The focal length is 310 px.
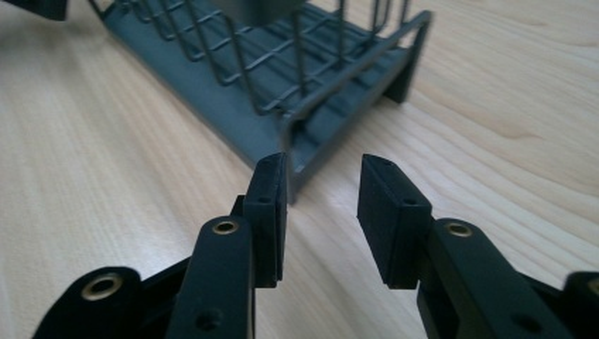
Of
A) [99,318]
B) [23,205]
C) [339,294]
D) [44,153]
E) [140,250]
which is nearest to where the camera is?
[99,318]

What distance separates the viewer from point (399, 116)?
0.587 ft

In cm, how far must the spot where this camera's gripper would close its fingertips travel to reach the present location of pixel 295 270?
4.6

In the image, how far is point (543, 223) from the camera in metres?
0.138

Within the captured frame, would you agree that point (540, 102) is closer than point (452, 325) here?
No

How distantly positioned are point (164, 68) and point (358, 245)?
0.543ft

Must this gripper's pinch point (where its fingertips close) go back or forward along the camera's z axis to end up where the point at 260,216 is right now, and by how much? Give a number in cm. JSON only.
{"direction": "back", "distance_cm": 3.9}

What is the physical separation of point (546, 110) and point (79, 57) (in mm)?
328

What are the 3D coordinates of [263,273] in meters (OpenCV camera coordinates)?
(-0.009, 0.026, 0.077)

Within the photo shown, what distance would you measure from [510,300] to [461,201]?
106 millimetres

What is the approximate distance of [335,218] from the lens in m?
0.148

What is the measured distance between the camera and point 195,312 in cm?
4.8

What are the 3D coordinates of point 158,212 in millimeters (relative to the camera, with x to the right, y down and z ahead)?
(-73, 23, 161)

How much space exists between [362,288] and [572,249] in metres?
0.093

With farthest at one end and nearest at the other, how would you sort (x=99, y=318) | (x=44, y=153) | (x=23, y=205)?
(x=44, y=153) > (x=23, y=205) > (x=99, y=318)

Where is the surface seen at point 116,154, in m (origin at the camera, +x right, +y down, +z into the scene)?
(-0.111, -0.009, 0.185)

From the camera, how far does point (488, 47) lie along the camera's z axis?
0.677ft

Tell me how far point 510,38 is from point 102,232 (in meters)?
0.280

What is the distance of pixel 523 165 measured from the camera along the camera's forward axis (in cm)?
15.5

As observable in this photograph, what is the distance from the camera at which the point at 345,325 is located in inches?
4.84

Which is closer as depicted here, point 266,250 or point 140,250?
point 266,250

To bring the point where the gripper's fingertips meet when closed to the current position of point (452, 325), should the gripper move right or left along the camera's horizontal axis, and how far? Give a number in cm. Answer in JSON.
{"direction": "right", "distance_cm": 2.3}

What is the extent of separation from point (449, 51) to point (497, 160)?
0.294 feet

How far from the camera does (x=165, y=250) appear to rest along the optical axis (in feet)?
0.488

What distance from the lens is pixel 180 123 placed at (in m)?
0.193

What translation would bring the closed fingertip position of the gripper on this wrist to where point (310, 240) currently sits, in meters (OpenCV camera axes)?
(-0.004, 0.027, 0.031)

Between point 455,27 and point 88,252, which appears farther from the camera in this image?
point 455,27
